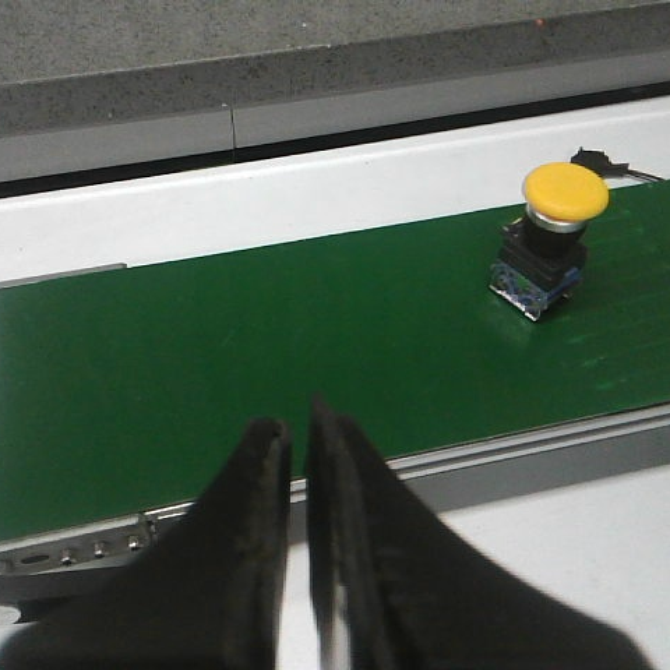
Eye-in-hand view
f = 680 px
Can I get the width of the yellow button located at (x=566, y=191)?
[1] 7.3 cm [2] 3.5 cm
[2]
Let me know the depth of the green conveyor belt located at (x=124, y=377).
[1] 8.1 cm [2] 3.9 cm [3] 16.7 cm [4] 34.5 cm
[4]
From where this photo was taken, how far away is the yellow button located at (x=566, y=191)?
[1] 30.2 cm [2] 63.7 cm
[1]
